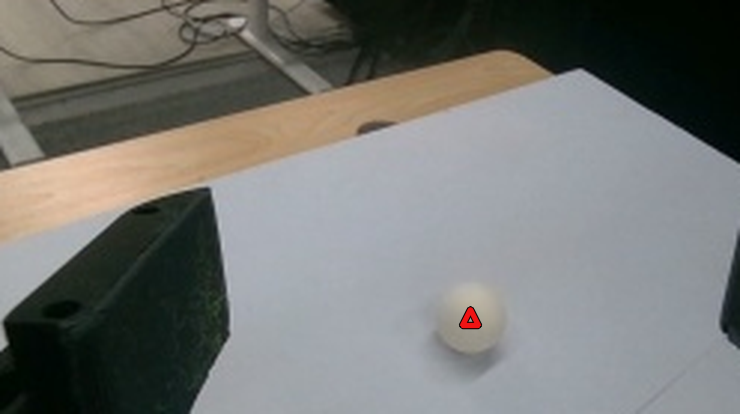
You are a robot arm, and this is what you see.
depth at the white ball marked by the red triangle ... 34.9 cm
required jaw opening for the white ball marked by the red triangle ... 3.8 cm
